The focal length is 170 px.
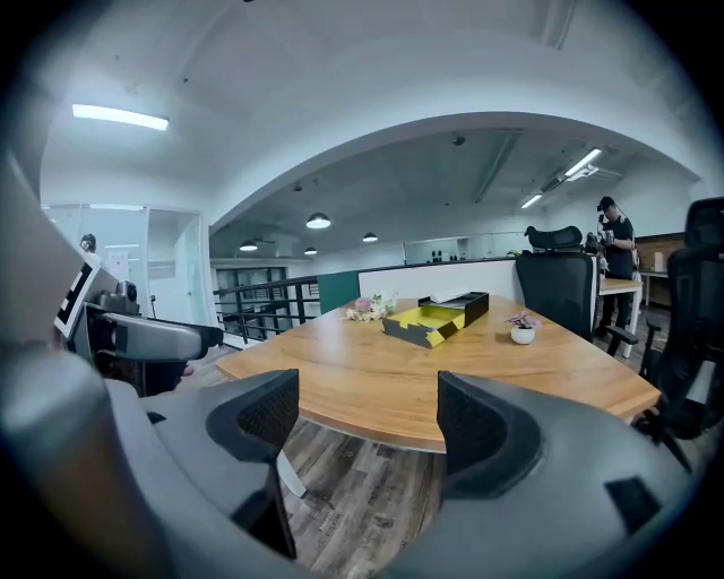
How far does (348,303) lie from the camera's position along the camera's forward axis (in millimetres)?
1150

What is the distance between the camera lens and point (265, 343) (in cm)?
55.2

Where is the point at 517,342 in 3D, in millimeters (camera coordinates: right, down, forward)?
(393, 135, 337)

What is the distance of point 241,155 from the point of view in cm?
184.0

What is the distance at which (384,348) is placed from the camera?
0.444 meters

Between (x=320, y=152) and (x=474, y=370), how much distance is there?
1.903 m

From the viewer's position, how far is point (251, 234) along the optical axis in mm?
4638

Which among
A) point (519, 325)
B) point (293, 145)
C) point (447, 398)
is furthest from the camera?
point (293, 145)

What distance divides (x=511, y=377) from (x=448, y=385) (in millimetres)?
307

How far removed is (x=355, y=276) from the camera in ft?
4.238

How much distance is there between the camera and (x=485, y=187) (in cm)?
356.7

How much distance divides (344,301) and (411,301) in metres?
0.561

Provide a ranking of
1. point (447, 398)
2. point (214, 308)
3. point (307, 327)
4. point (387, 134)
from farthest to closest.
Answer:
1. point (214, 308)
2. point (387, 134)
3. point (307, 327)
4. point (447, 398)

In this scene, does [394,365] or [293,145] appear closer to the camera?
[394,365]

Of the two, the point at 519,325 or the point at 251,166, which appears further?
the point at 251,166

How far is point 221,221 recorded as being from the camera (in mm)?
2282

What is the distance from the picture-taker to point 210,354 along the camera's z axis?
2.130 metres

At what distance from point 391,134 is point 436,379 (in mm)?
1722

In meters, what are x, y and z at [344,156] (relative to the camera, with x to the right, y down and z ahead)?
(-0.179, -1.288, 1.414)

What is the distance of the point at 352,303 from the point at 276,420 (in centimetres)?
108.2

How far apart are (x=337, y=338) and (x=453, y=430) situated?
51.3cm

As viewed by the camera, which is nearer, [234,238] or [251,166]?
[251,166]

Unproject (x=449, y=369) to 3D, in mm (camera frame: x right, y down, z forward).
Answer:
(176, 163, 308)
